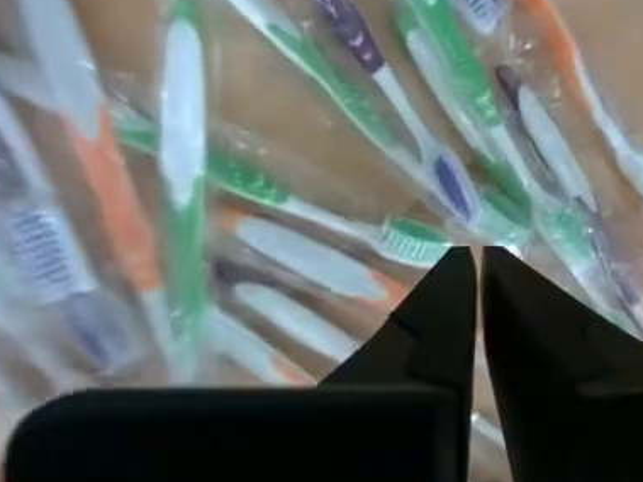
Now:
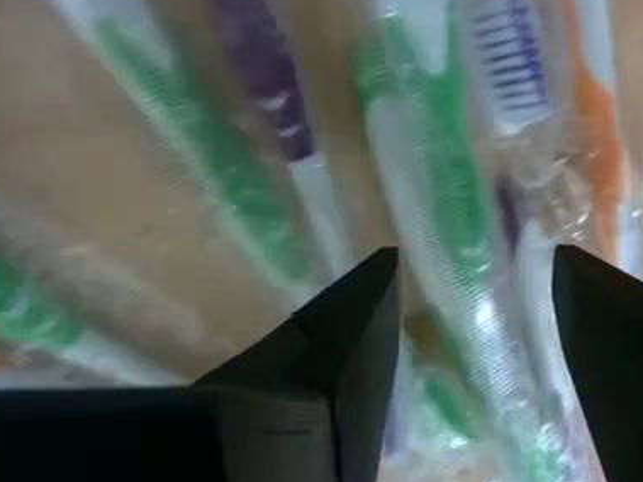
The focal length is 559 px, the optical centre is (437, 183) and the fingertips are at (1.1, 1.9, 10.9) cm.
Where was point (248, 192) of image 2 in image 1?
[354, 95]
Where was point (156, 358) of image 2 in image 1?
[330, 208]
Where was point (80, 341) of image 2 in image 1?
[289, 200]
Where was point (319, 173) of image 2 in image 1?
[388, 75]
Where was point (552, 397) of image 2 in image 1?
[576, 199]
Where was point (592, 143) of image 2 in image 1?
[540, 29]
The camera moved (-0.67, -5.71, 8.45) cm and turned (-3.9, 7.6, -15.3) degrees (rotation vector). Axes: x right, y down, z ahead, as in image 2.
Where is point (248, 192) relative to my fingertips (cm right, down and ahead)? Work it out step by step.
Same point in image 1: (354, 95)
Lens distortion: small
Corrected for the turn = (354, 95) rotated by (3.9, -7.6, 15.3) degrees = (308, 23)
Disparity in y = 23 - 192 = -169 px
Pixels from centre = 23 - 183 = -160 px
Depth = (focal length * move down - pixels from centre * move ahead) / disparity = (559 * (-5.71) - (-160) * 8.45) / (-169) = (-3191.89 - (-1352)) / (-169) = -1839.89 / (-169) = 10.9 cm
Right of the camera = (x - centre x) * depth / focal length = (248 - 437) * 10.9 / 559 = -3.7 cm
Down from the camera = (y - centre y) * depth / focal length = (192 - 183) * 10.9 / 559 = 0.2 cm
From the fingertips = (right, down, depth) - fingertips = (-3.7, 0.2, 10.9) - (1.1, 1.9, 10.9) = (-4.8, -1.7, 0.0) cm
If I closed now, would that point be between the fingertips? maybe
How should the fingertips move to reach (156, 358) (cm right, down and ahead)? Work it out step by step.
Same point in image 1: (330, 208)
Lens distortion: small
Corrected for the turn = (330, 208) rotated by (3.9, -7.6, 15.3) degrees = (254, 130)
Disparity in y = 130 - 358 = -228 px
Pixels from centre = 130 - 183 = -53 px
Depth = (focal length * move down - pixels from centre * move ahead) / disparity = (559 * (-5.71) - (-53) * 8.45) / (-228) = (-3191.89 - (-447.85)) / (-228) = -2744.04 / (-228) = 12.0 cm
Right of the camera = (x - centre x) * depth / focal length = (156 - 437) * 12.0 / 559 = -6.0 cm
Down from the camera = (y - centre y) * depth / focal length = (358 - 183) * 12.0 / 559 = 3.8 cm
From the fingertips = (right, down, depth) - fingertips = (-6.0, 3.8, 12.0) - (1.1, 1.9, 10.9) = (-7.1, 1.9, 1.1) cm
If I closed now, would that point be between the fingertips? no
